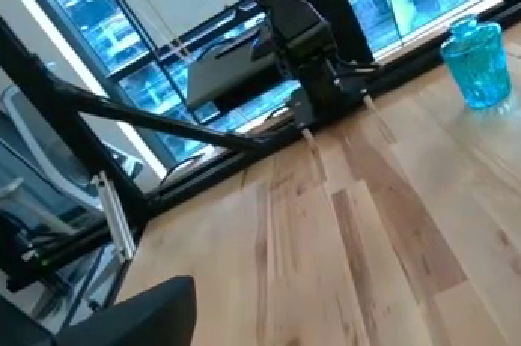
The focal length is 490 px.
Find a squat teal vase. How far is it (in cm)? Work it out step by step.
Pixel: (475, 54)
Opposite edges: (466, 17), (483, 107)
Size in pixels = sqrt((483 - 466)^2 + (107 - 17)^2) = 92 px
Actual size: about 10.4 cm
Distance from the camera = focal length * actual size / size in pixels = 490 * 10.4 / 92 = 55.4 cm
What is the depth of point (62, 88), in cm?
69.8
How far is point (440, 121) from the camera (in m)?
0.60
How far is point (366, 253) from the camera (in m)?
0.46
